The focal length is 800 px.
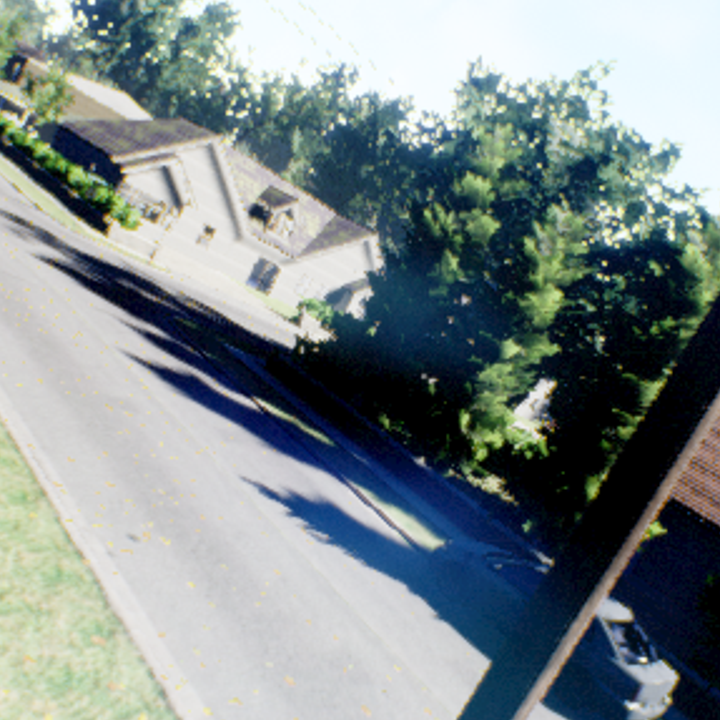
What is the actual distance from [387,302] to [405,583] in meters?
13.8

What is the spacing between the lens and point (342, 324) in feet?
84.8

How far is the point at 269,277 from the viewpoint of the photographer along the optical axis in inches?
2269

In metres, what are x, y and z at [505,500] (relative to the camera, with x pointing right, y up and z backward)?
(5.29, -5.16, -28.88)

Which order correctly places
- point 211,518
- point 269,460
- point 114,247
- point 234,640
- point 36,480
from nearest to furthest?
point 234,640
point 36,480
point 211,518
point 269,460
point 114,247

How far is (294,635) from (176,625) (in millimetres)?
1861

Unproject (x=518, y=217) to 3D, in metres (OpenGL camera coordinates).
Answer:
(5.95, 5.31, -30.42)

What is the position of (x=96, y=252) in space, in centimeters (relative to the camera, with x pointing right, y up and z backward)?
(-1093, 440, -3386)

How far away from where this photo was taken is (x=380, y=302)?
2650cm

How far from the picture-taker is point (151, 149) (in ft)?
162

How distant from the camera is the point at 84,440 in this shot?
43.4 ft

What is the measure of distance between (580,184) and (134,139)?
109ft

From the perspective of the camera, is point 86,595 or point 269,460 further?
point 269,460

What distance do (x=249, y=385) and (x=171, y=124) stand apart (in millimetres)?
35699

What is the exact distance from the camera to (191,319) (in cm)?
2973

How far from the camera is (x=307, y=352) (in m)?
27.6

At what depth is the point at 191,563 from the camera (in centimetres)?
1097

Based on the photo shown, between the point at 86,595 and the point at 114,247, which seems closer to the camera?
the point at 86,595

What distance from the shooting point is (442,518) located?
20.9 meters

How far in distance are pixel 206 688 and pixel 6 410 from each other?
6507 millimetres

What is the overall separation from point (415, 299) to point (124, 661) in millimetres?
18722

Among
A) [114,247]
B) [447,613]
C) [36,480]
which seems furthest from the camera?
[114,247]
